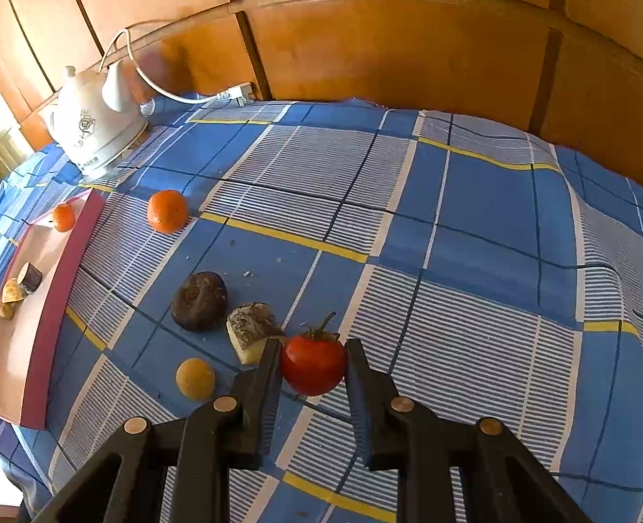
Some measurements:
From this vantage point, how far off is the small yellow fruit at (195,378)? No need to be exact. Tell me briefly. Estimated at 161 mm.
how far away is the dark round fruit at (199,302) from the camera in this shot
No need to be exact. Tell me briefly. 187 mm or so.
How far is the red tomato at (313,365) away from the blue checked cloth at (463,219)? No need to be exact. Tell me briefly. Best guess: 180 mm.
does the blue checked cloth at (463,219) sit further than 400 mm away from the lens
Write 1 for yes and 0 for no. 0
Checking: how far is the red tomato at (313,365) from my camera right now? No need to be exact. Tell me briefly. 103 mm or so.
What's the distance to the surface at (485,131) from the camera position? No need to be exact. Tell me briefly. About 278 mm from the camera.
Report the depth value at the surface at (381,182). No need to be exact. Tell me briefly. Its depth is about 253 mm.
